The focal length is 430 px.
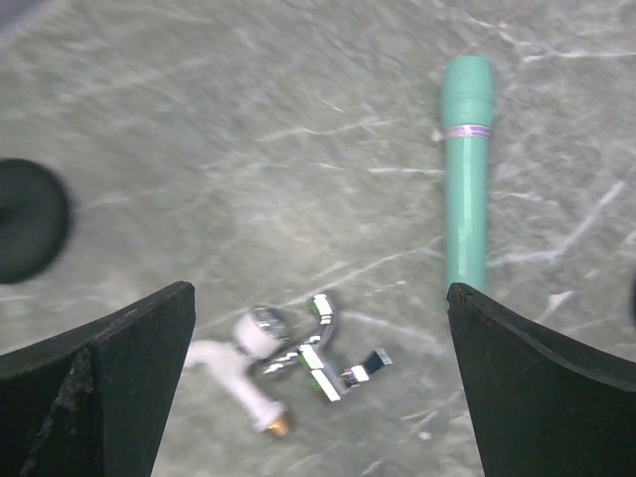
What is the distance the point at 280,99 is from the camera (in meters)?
0.394

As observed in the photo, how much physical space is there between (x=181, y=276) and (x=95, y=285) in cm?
7.5

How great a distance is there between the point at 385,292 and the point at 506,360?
0.275 meters

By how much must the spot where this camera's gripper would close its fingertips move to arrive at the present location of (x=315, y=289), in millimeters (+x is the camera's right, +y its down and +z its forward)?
(-2, 26, 223)

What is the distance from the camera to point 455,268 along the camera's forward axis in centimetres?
34.6

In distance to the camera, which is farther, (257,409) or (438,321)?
(438,321)

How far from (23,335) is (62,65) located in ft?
0.808

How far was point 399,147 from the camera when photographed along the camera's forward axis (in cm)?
38.4

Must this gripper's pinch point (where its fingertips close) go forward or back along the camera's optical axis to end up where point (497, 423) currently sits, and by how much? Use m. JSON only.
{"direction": "back", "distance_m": 0.048}

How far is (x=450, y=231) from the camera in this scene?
35.2 cm

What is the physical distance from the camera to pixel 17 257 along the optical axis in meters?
0.373

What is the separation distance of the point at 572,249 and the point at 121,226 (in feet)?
1.304

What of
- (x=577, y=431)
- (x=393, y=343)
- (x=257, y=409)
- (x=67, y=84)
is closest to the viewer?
(x=577, y=431)

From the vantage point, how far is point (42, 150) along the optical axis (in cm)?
39.7

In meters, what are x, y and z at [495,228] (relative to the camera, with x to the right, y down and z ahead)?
(0.156, -0.009, 0.373)

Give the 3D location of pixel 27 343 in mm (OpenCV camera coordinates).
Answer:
(-249, 90, 378)

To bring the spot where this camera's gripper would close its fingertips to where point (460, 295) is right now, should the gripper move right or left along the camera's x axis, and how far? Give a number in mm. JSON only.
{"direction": "right", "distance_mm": 44}

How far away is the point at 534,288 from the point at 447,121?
0.532ft

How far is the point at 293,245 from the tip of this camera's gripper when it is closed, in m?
0.229

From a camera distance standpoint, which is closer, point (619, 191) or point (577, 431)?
point (577, 431)

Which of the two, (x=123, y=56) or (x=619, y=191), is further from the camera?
(x=123, y=56)

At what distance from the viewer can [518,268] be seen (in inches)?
14.49

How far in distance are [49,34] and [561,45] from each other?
481mm

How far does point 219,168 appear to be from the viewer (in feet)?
1.275

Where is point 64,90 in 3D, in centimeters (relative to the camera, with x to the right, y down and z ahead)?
(-23.3, -13.6, 40.3)

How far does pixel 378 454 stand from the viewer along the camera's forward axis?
354 millimetres

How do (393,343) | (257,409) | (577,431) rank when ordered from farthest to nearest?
(393,343) > (257,409) > (577,431)
